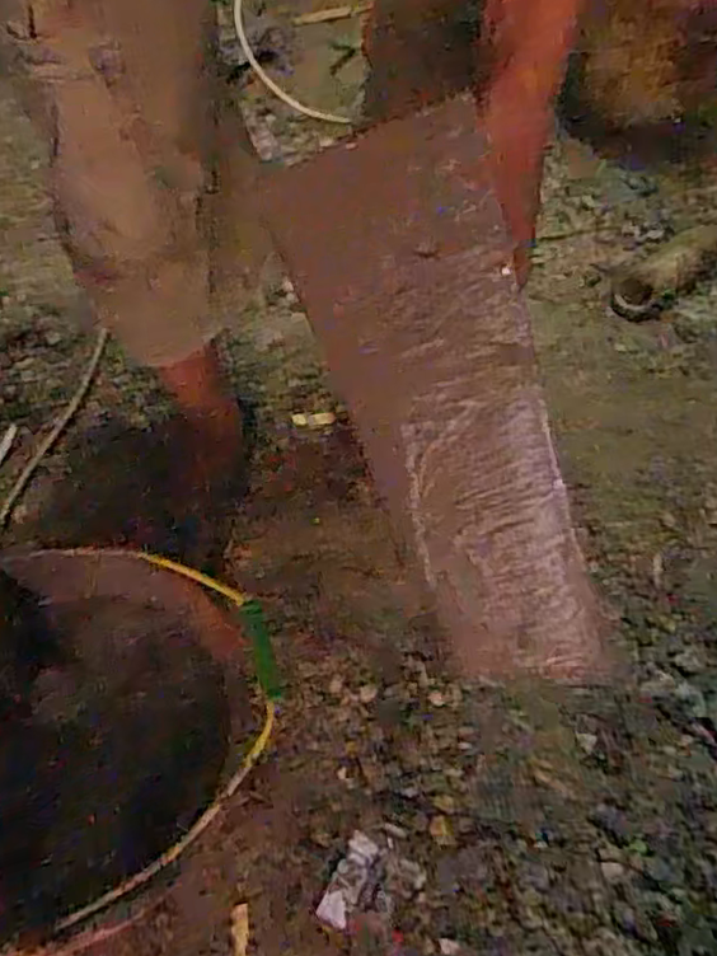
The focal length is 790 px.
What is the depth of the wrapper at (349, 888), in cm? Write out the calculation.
Opposite edges: (373, 839), (330, 930)
Actual span: about 9.0 cm
Span in pixels = sqrt((373 - 330)^2 + (930 - 839)^2) = 101 px
Distance from the camera = focal length * actual span / span in pixels = 790 * 9.0 / 101 = 70.4 cm
